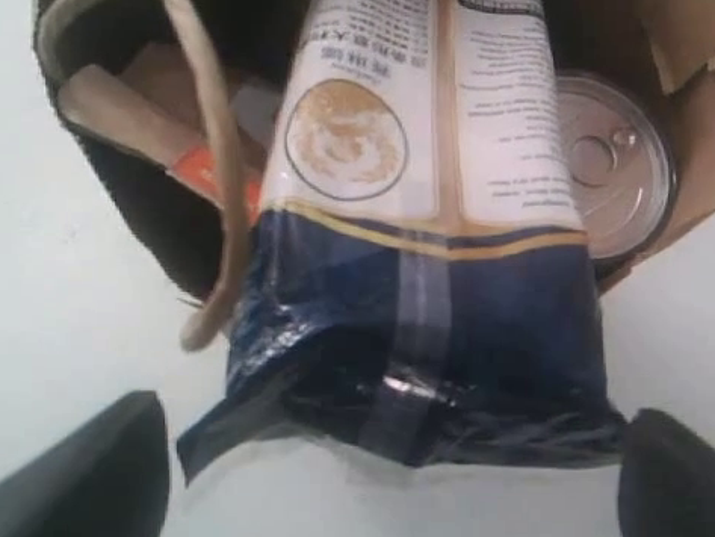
### How far is the spot at x=64, y=209 to the spot at x=191, y=533? (Unit: millimetres) Roughly is fine. Say it as you would aloud.
one hundred ninety-two millimetres

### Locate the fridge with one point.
no fridge in view

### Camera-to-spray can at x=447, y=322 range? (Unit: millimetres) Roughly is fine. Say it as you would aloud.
not in the image

### Determine the distance from the tin can at x=611, y=167 to the spot at x=437, y=490. (Unit: millimetres) Roughly is fine. Say it as you would aloud.
two hundred fifty-nine millimetres

